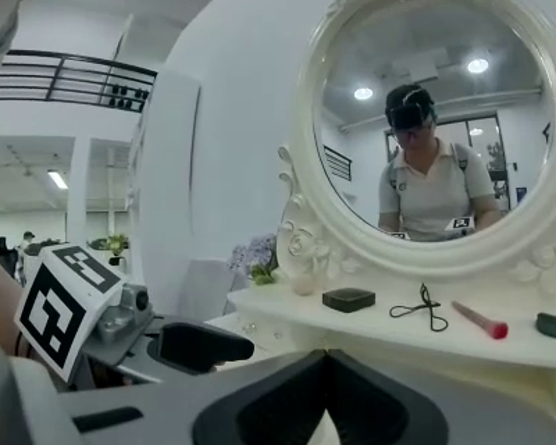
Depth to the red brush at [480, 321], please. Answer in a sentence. I'd estimate 0.146 meters.
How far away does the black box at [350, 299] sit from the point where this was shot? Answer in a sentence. It's 0.267 meters away.
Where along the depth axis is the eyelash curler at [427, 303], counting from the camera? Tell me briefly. 0.222 meters or so.
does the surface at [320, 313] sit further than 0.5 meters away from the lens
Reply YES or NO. NO
